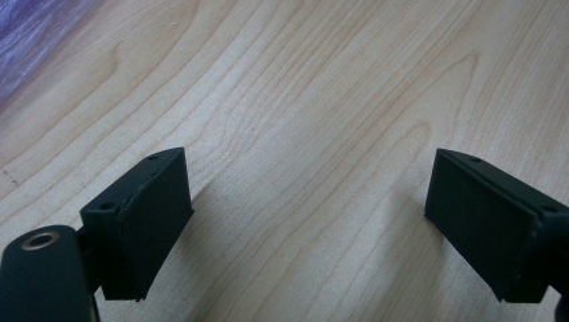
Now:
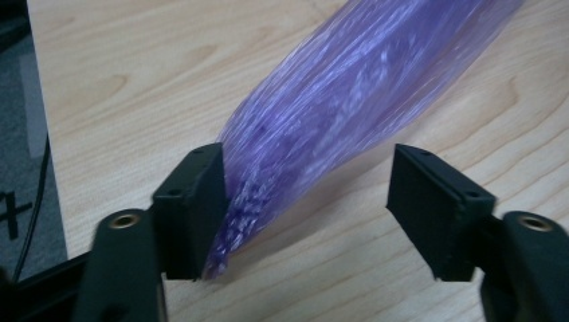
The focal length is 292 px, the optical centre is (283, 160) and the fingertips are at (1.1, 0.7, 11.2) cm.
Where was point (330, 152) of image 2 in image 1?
out of view
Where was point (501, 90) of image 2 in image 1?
[100, 63]
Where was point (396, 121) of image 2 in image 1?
out of view
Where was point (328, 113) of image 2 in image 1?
out of view
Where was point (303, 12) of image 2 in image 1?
out of view
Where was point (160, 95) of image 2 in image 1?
out of view
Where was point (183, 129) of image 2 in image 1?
out of view
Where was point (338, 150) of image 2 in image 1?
out of view
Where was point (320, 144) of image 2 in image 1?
out of view
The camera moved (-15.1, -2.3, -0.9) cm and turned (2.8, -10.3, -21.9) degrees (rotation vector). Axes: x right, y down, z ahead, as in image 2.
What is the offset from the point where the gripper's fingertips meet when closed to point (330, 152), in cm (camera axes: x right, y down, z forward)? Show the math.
In image 1: out of view, so can't triangulate
Depth ≈ 12.2 cm
Right of the camera = (x - centre x) × depth / focal length = (330 - 283) × 12.2 / 292 = 2.0 cm
Down from the camera = (y - centre y) × depth / focal length = (152 - 160) × 12.2 / 292 = -0.3 cm
From the fingertips = (right, down, depth) - fingertips = (2.0, -0.3, 12.2) - (1.1, 0.7, 11.2) = (0.9, -1.0, 1.0) cm
If I closed now, would that point be between the fingertips? maybe
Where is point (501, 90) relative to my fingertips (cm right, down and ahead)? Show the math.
In image 1: (100, 63)
Lens distortion: small
Without the rotation = (100, 63) rotated by (-2.8, 10.3, 21.9) degrees = (208, 39)
Shift in x = 208 - 501 = -293 px
Pixels from centre = 208 - 283 = -75 px
Depth = (focal length × move right - pixels from centre × move ahead) / shift = (292 × (-15.1) - (-75) × (-0.9)) / (-293) = (-4409.2 - 67.5) / (-293) = -4476.7 / (-293) = 15.3 cm
Right of the camera ≈ 11.6 cm
Down from the camera ≈ -3.7 cm
From the fingertips = (right, down, depth) - fingertips = (11.6, -3.7, 15.3) - (1.1, 0.7, 11.2) = (10.5, -4.4, 4.1) cm
If I closed now, would that point be between the fingertips? no
